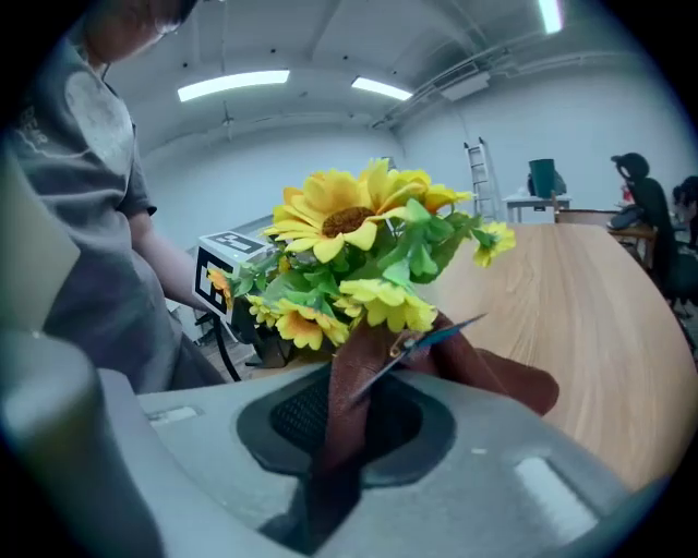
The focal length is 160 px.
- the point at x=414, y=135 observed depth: 323.9 centimetres
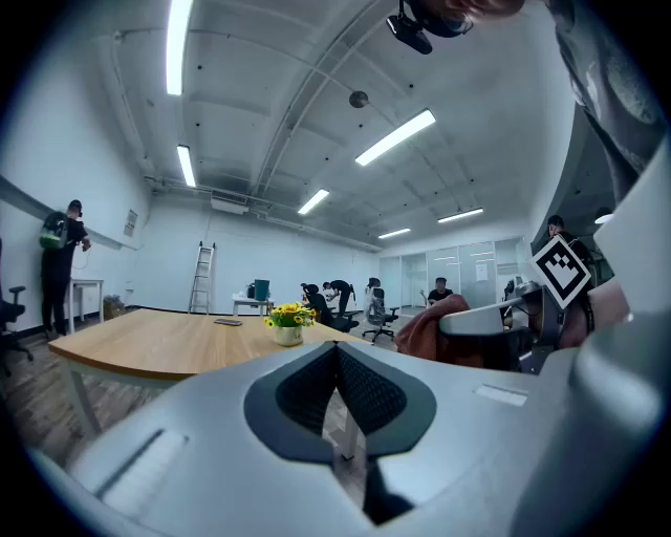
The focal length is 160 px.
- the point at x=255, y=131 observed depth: 214.0 centimetres
